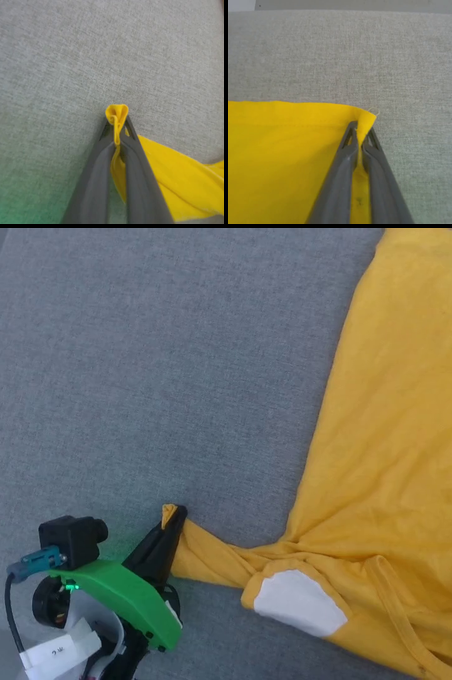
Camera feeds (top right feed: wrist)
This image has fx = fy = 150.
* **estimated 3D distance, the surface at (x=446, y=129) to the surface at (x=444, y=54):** 2.4 inches
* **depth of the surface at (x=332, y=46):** 5.0 inches
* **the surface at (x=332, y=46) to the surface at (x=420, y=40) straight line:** 2.9 inches
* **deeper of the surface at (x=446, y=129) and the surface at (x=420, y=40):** The surface at (x=420, y=40)
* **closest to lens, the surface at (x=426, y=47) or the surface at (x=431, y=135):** The surface at (x=431, y=135)
